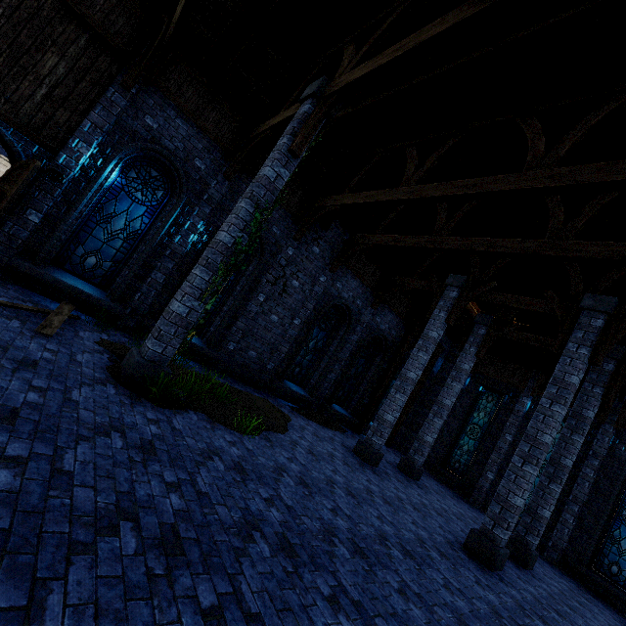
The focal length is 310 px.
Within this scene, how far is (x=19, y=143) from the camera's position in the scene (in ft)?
22.6

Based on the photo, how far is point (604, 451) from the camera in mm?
12320

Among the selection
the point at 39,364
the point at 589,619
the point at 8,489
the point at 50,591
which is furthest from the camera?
the point at 589,619

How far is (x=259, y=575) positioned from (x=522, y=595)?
718 cm

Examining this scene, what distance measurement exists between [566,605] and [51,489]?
11.6 m

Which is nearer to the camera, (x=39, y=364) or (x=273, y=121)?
(x=39, y=364)

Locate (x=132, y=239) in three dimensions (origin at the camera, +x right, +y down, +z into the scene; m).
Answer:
(-5.04, -2.06, 8.75)

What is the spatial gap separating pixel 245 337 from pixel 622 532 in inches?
605

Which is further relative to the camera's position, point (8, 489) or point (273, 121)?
point (273, 121)

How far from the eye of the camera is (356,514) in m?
5.84

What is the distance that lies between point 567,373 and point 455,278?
180 inches

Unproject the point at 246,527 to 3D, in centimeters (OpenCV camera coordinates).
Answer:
(-77, 250, 364)

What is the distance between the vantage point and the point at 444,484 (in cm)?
1551

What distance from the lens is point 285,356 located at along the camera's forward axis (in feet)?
39.6

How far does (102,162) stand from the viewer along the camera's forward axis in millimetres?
7699

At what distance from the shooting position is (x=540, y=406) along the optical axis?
795cm

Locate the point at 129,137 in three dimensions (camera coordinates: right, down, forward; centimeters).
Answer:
(-462, -443, 789)

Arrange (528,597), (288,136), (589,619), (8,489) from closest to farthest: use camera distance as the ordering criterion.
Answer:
(8,489) → (288,136) → (528,597) → (589,619)

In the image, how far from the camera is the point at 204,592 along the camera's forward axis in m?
2.55

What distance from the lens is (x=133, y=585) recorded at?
2.28m

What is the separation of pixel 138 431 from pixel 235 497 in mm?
1590

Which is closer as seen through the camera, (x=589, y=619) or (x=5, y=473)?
(x=5, y=473)

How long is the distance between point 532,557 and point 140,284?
530 inches
